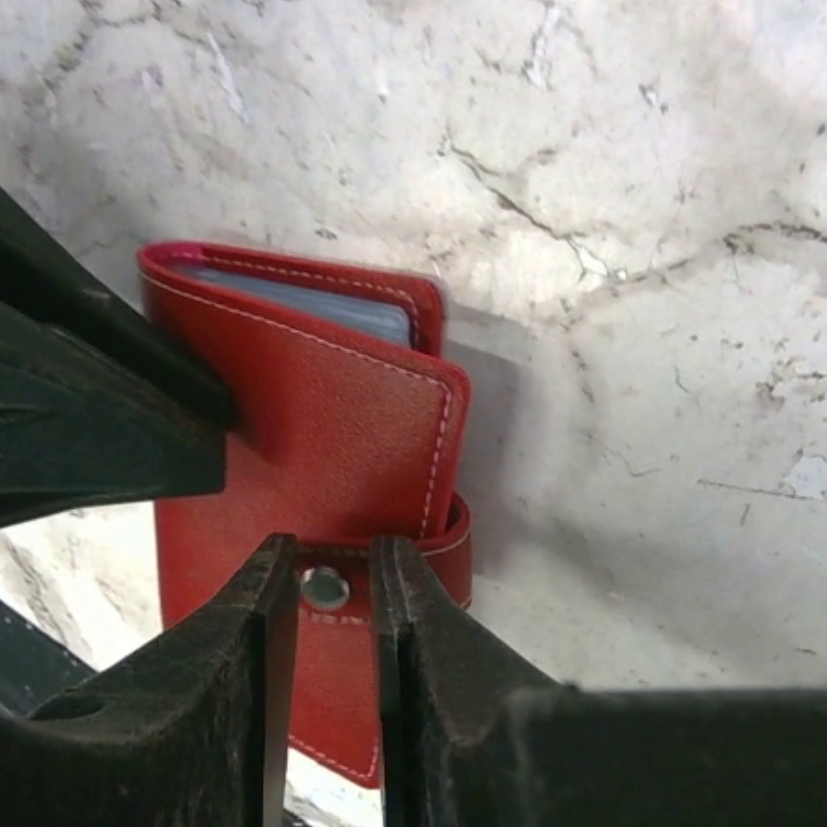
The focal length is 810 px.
Estimate how much forward motion is left before the fingertips draw even with the card holder near <342, 445>.

Along the gripper's pointing direction, the card holder near <342, 445> lies ahead of the fingertips by 18mm.

If the jaws kept going straight ahead, would they pass within 20mm of the card holder near <342, 445>? Write 1 for yes and 0 for no.

1

